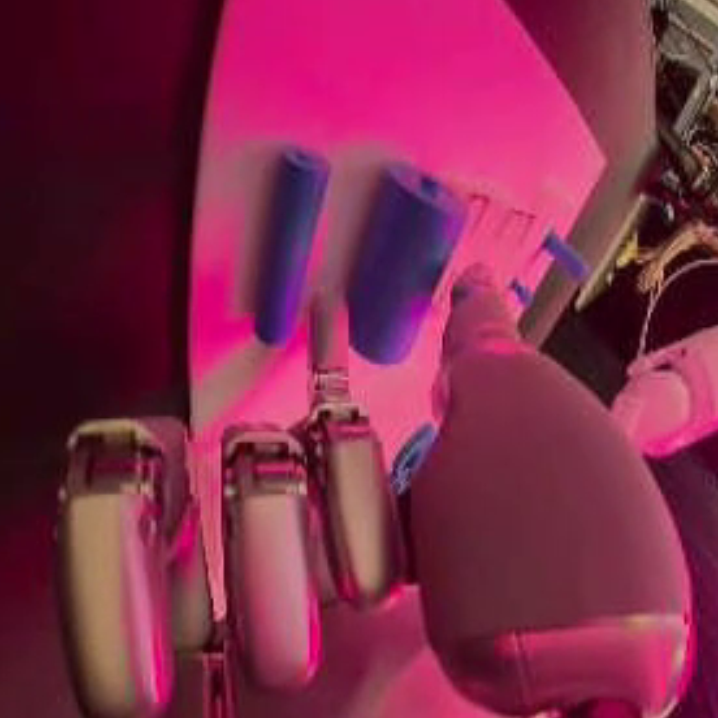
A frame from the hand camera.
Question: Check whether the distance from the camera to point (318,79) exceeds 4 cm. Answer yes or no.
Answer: Yes

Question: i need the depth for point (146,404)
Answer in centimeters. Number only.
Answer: 10.9

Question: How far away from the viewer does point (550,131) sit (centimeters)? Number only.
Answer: 18.4

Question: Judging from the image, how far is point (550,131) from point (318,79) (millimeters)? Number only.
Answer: 172

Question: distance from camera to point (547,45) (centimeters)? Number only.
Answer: 13.4

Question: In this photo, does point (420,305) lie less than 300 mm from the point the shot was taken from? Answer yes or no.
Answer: Yes

